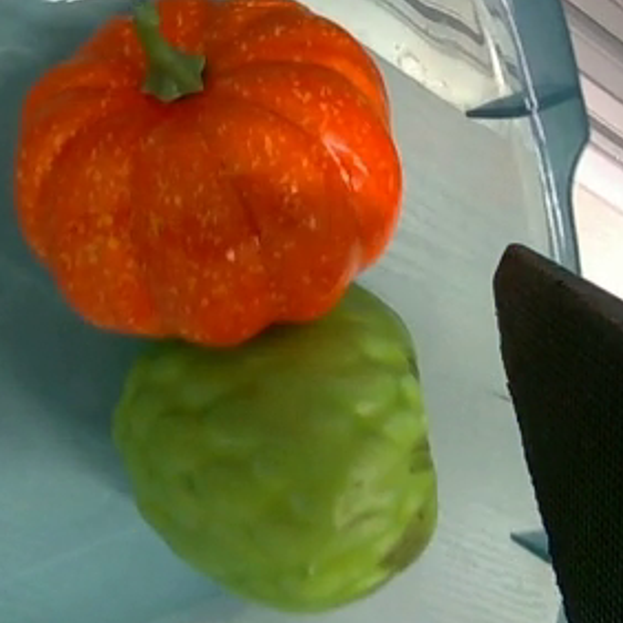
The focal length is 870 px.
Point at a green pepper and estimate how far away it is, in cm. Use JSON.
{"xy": [277, 453], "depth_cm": 17.1}
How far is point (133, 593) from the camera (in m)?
0.243
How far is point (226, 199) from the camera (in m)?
0.156
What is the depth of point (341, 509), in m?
0.170
